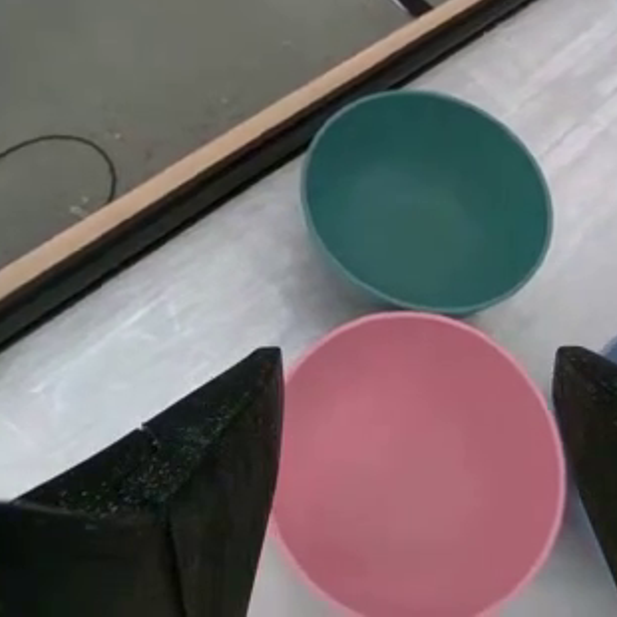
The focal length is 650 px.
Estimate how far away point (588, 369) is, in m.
0.095
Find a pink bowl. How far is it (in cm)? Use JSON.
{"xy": [420, 480], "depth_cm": 36.4}
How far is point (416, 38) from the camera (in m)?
0.514
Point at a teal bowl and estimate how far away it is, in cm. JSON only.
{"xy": [424, 186], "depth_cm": 43.8}
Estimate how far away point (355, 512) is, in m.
0.351
